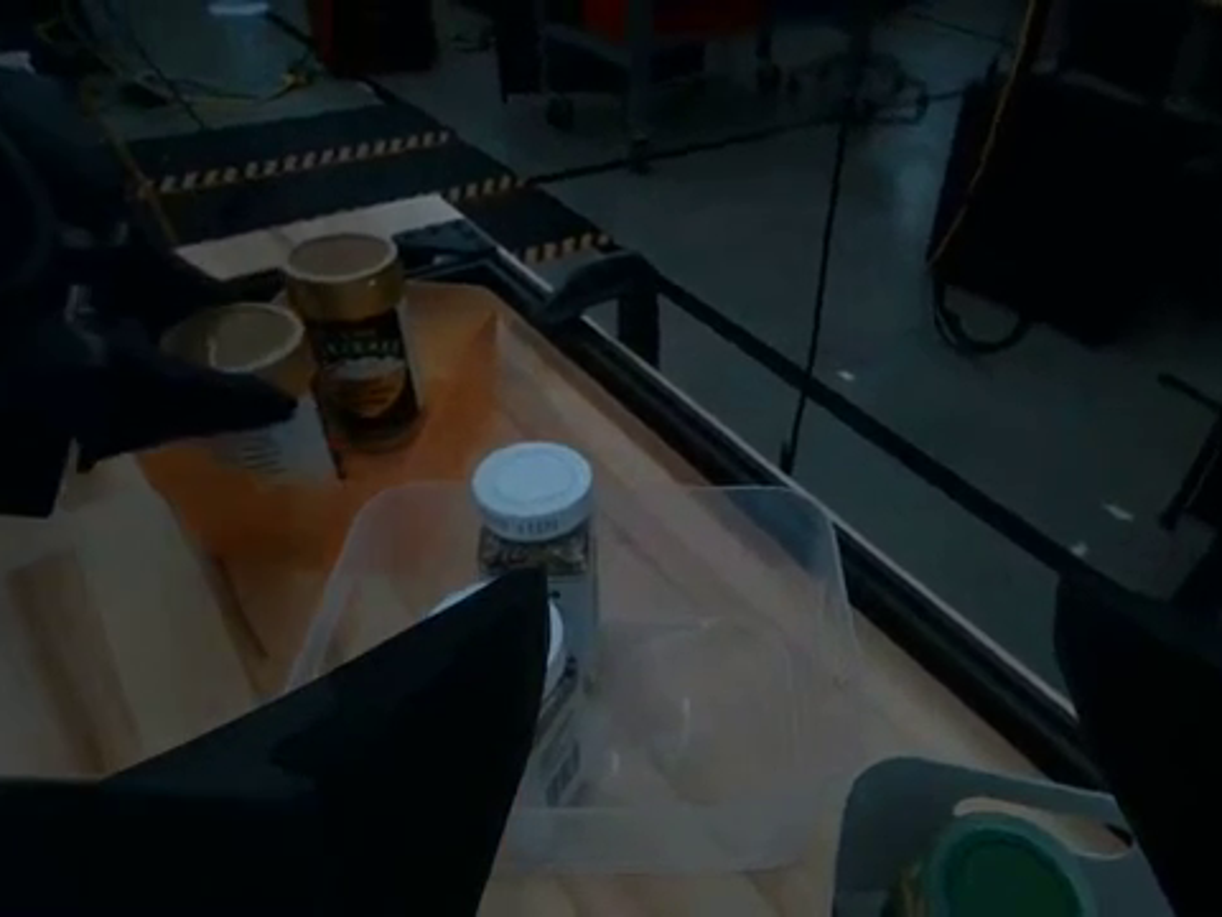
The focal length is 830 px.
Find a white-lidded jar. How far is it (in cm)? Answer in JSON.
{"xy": [535, 475], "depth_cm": 31.6}
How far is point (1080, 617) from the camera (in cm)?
10.1
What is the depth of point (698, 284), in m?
2.384
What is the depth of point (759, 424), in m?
1.902
